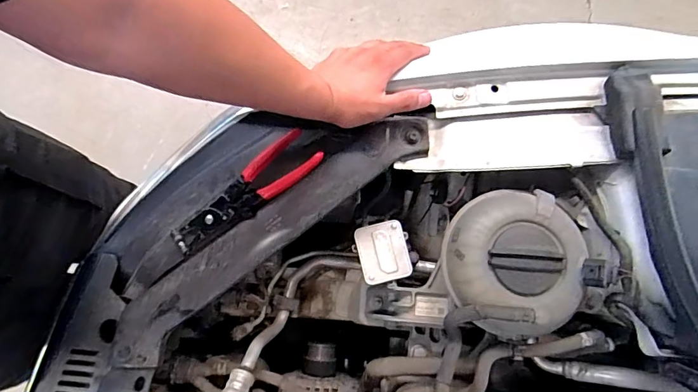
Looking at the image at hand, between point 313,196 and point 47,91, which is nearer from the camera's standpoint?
point 313,196

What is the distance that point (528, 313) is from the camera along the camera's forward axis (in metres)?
0.467

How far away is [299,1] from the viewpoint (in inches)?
65.24

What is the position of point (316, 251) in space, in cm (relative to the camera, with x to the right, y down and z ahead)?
(-5.4, 9.3, 72.5)

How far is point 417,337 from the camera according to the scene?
2.090 ft

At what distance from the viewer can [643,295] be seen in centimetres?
47.2

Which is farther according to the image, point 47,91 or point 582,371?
point 47,91

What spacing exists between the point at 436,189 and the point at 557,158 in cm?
16.5

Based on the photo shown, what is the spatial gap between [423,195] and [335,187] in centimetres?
19.4

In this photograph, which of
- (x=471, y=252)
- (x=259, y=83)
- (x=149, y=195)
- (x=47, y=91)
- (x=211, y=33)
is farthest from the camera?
(x=47, y=91)

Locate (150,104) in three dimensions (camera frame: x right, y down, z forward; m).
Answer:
(-0.723, -0.334, 1.573)

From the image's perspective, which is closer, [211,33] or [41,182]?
[211,33]

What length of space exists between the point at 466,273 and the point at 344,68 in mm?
289

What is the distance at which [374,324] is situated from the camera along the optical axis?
0.727m

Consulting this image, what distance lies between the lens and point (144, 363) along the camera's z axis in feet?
1.812

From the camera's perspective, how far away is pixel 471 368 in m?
0.588

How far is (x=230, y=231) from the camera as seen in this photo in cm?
57.7

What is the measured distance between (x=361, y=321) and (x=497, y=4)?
133.8 cm

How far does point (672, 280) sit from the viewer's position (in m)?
0.436

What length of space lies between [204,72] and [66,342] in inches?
18.15

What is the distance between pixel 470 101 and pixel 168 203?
0.438 meters

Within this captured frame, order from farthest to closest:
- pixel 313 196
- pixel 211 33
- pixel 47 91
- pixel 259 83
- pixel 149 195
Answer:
pixel 47 91, pixel 149 195, pixel 313 196, pixel 259 83, pixel 211 33

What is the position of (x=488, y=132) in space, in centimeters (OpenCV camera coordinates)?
(17.7, -8.0, 55.0)
